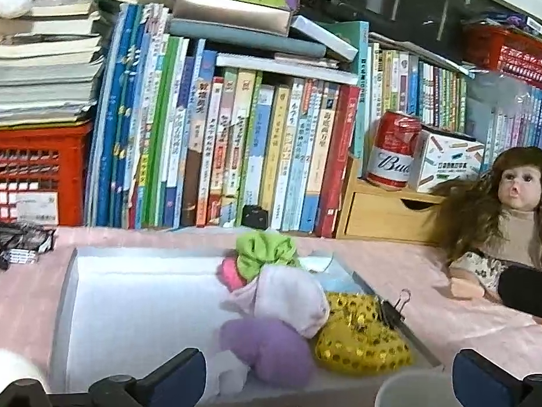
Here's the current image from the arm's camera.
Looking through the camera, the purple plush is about 322 mm away.
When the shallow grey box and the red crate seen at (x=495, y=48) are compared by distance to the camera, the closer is the shallow grey box.
